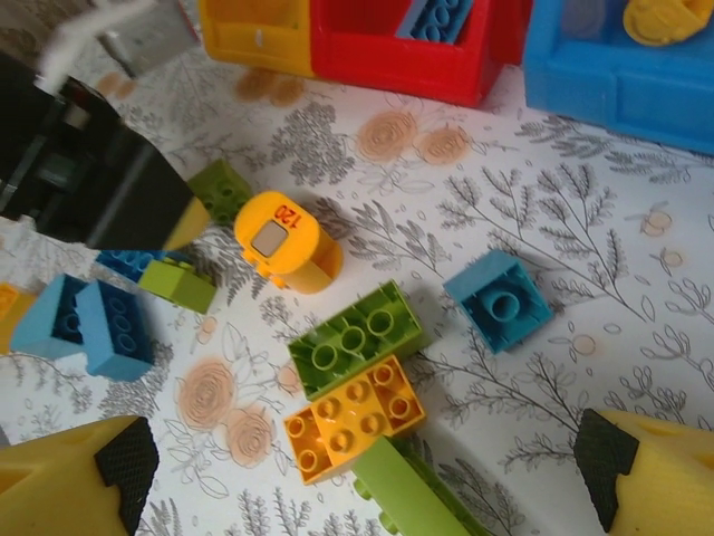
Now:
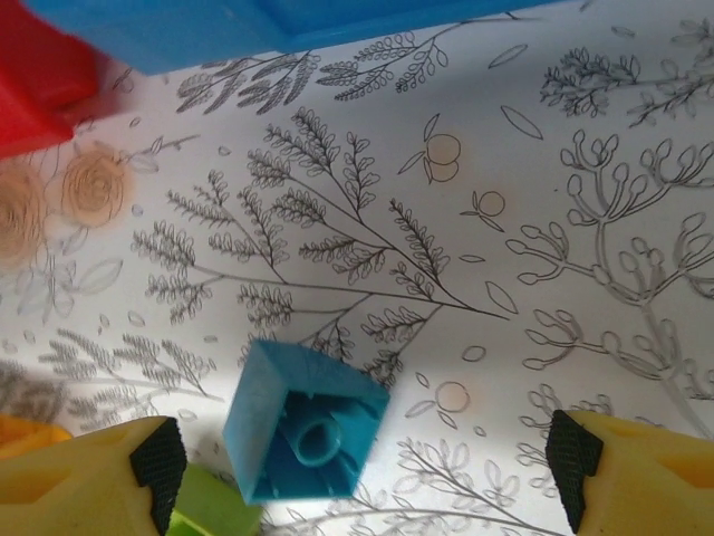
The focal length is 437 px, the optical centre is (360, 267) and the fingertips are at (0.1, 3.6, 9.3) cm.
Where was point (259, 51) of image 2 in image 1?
[593, 122]
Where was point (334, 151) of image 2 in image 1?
[592, 191]
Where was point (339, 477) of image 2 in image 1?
[497, 337]
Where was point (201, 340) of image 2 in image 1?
[451, 243]
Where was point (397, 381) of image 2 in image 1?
[555, 319]
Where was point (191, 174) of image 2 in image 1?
[502, 165]
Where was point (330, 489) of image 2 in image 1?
[489, 338]
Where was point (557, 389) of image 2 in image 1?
[654, 374]
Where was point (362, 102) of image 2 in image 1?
[624, 176]
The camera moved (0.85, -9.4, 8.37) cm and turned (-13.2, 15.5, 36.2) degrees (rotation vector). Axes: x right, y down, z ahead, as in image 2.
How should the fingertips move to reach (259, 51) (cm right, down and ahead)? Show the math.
Match in image 1: (593, 122)
Lens distortion: small
With the camera's turn undone = (593, 122) rotated by (13.2, -15.5, -36.2) degrees = (320, -65)
Shift in y = -65 - 51 = -116 px
Pixels from centre = -65 - 267 = -332 px
Depth = (focal length * move down - pixels from centre * move ahead) / shift = (437 * (-9.4) - (-332) * 8.37) / (-116) = (-4107.8 - (-2778.84)) / (-116) = -1328.96 / (-116) = 11.5 cm
Right of the camera = (x - centre x) * depth / focal length = (259 - 360) * 11.5 / 437 = -2.7 cm
Down from the camera = (y - centre y) * depth / focal length = (51 - 267) * 11.5 / 437 = -5.7 cm
From the fingertips = (right, down, depth) - fingertips = (-2.7, -5.7, 11.5) - (0.1, 3.6, 9.3) = (-2.8, -9.3, 2.2) cm
Would the fingertips close on that exact spot? no
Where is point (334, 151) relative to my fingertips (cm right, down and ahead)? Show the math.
Match in image 1: (592, 191)
Lens distortion: small
With the camera's turn undone = (592, 191) rotated by (13.2, -15.5, -36.2) degrees = (359, 6)
Shift in y = 6 - 151 = -145 px
Pixels from centre = 6 - 267 = -261 px
Depth = (focal length * move down - pixels from centre * move ahead) / shift = (437 * (-9.4) - (-261) * 8.37) / (-145) = (-4107.8 - (-2184.57)) / (-145) = -1923.23 / (-145) = 13.3 cm
Right of the camera = (x - centre x) * depth / focal length = (334 - 360) * 13.3 / 437 = -0.8 cm
Down from the camera = (y - centre y) * depth / focal length = (151 - 267) * 13.3 / 437 = -3.5 cm
From the fingertips = (right, down, depth) - fingertips = (-0.8, -3.5, 13.3) - (0.1, 3.6, 9.3) = (-0.9, -7.1, 4.0) cm
Would the fingertips close on that exact spot? no
